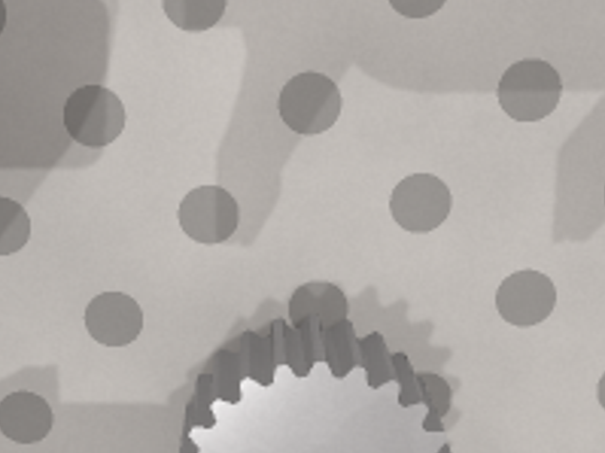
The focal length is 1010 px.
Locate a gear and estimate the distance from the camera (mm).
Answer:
(314, 424), 163 mm

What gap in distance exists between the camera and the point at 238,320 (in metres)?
0.181

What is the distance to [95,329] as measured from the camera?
7.08 inches

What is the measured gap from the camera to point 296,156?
0.571 ft

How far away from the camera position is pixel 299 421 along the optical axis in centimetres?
16.3
